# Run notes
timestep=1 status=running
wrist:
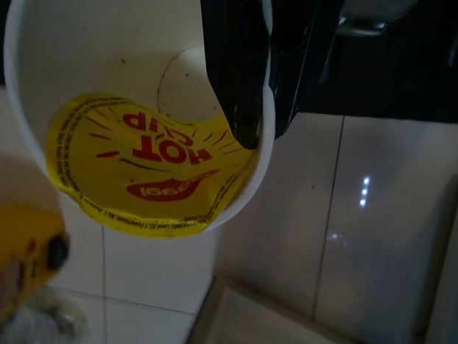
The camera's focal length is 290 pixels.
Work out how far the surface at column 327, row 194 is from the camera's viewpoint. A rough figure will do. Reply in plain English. It's roughly 69 cm from the lens.
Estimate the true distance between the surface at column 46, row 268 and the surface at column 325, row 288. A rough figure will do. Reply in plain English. ~74 cm
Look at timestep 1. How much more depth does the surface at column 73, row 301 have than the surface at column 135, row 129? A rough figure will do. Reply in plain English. Estimated 69 cm.
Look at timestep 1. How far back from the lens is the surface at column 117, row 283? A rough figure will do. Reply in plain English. That's 82 cm.
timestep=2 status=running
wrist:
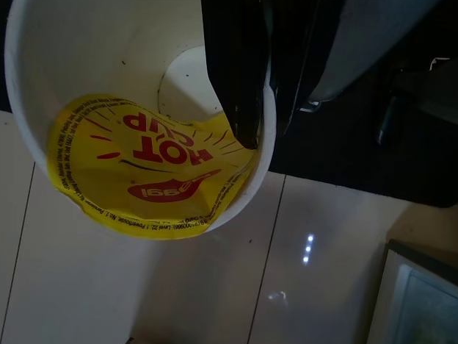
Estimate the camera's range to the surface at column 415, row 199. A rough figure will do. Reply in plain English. 65 cm or so.
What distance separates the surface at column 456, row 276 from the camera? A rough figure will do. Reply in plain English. Around 44 cm.
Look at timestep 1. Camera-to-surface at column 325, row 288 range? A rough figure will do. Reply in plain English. 74 cm from the camera.
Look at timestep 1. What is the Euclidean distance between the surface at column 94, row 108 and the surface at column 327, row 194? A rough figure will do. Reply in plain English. Roughly 63 cm in a straight line.
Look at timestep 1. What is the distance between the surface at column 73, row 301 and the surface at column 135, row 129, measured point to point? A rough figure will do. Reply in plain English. Looks like 89 cm.
